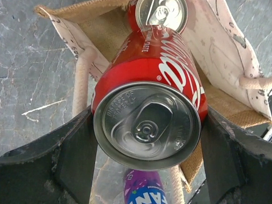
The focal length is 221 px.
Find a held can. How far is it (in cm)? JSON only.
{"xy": [145, 197], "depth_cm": 30.1}
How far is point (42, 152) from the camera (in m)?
0.07
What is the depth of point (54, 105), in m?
0.33
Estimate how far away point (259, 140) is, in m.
0.09
